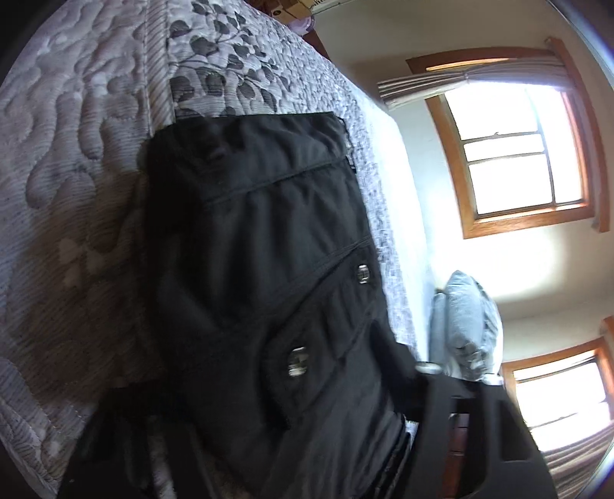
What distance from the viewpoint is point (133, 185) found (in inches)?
3.34

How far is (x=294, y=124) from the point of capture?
11.4cm

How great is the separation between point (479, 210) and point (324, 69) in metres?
2.023

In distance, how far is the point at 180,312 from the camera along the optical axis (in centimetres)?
6.6

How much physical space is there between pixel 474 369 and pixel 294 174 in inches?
55.02

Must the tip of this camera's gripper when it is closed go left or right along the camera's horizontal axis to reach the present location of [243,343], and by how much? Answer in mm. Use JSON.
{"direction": "left", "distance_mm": 22}

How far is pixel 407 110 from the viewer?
1.512 m

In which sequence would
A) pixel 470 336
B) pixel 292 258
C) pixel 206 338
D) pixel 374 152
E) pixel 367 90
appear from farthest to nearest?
pixel 367 90 > pixel 470 336 > pixel 374 152 > pixel 292 258 > pixel 206 338

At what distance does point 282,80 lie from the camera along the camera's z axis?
0.670 ft

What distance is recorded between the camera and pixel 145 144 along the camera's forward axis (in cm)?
8.8

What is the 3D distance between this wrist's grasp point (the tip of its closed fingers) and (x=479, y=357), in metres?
1.275

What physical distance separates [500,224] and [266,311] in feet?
7.574

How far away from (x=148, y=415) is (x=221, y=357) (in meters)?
0.052

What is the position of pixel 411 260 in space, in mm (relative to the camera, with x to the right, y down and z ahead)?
(412, -6, 870)

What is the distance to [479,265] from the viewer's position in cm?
178.4

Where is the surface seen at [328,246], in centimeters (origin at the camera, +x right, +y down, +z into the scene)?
(1.1, -0.8, 12.0)

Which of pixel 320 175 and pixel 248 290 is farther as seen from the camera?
pixel 320 175

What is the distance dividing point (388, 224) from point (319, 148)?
0.493 metres

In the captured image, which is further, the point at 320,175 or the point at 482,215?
the point at 482,215

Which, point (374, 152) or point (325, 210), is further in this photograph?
point (374, 152)

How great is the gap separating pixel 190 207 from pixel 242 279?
3.0 cm

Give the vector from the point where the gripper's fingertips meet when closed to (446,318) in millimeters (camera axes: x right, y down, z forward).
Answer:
(804, 291, 1037)

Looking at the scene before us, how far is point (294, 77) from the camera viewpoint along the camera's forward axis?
0.233 m

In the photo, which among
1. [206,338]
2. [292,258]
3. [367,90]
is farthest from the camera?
[367,90]

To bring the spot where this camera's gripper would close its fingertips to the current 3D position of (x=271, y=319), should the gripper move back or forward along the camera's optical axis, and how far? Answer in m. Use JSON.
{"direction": "back", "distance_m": 0.044}

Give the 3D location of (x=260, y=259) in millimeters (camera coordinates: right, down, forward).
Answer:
(-17, -1, 85)

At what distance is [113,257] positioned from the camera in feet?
0.248
